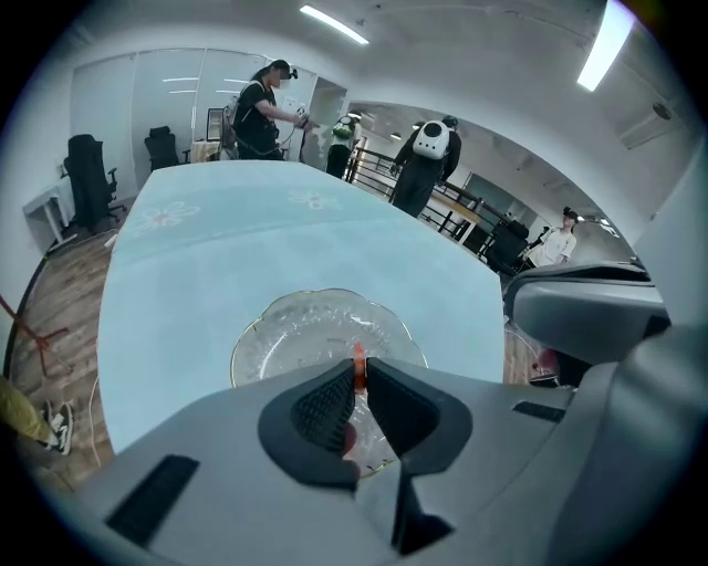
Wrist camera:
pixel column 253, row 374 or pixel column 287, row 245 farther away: Pixel column 287, row 245
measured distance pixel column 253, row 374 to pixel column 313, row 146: 190.3 in
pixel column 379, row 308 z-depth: 7.2 in
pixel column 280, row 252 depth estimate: 9.0 in
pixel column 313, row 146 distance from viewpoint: 134.4 in
